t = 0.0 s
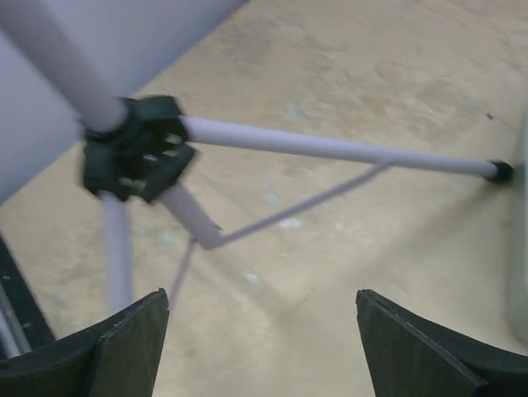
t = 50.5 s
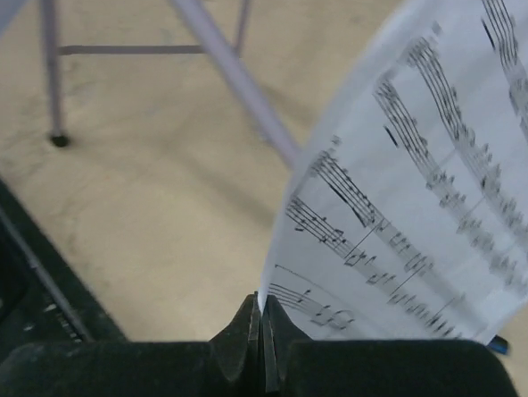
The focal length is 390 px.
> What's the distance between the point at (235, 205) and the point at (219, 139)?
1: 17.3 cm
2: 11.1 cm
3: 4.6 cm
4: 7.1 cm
4
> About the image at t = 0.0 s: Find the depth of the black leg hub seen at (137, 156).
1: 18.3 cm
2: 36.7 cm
1
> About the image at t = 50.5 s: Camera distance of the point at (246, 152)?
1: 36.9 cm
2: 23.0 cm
1
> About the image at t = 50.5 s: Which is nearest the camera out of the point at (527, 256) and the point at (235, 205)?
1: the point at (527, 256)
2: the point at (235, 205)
1
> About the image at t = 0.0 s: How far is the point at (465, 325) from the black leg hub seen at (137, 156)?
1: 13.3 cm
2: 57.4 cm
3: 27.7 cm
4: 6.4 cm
3
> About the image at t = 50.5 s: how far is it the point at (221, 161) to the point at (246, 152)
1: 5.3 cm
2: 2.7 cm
2
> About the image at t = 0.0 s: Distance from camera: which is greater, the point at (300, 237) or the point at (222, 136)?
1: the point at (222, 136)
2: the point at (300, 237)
2
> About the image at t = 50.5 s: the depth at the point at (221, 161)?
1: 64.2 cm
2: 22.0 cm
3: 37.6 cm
3
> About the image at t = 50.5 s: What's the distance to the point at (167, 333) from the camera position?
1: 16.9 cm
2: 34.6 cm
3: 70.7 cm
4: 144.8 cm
2
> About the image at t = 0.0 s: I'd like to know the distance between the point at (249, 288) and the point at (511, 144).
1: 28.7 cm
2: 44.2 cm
1
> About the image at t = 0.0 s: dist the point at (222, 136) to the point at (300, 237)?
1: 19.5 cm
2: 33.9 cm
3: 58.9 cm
1
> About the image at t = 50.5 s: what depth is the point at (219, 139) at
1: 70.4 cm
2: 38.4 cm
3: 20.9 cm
2
